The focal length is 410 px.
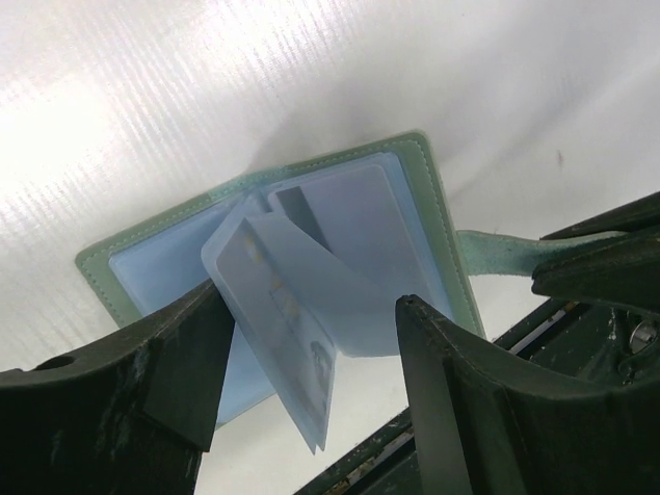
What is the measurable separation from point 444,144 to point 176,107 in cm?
13.0

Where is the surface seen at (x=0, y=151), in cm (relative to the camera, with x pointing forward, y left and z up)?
(14.6, 11.8, 3.4)

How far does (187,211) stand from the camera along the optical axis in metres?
0.171

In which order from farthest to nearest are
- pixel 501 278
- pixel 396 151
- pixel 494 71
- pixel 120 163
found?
pixel 501 278 > pixel 494 71 > pixel 120 163 > pixel 396 151

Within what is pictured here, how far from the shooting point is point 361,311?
175mm

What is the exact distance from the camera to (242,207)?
164 millimetres

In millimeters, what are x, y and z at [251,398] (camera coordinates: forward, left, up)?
(201, 39, -75)

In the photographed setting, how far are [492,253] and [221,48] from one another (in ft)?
0.432

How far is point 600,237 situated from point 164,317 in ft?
0.424

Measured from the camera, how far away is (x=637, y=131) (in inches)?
10.35

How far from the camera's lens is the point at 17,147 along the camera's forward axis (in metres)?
0.147

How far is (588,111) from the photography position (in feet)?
0.798

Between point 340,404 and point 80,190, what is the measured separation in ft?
0.543

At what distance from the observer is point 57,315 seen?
0.539 ft

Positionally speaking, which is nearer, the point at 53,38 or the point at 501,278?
the point at 53,38

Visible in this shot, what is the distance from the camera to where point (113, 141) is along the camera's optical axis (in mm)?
157

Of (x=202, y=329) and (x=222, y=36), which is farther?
(x=222, y=36)

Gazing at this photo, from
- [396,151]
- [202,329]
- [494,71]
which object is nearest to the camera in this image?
[202,329]

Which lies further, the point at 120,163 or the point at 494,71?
the point at 494,71

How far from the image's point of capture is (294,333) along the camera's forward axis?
15.8cm

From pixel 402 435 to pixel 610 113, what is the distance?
24.1cm

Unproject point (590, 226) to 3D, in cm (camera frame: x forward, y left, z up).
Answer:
(12.4, -8.1, 0.7)

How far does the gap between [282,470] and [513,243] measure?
17.7cm
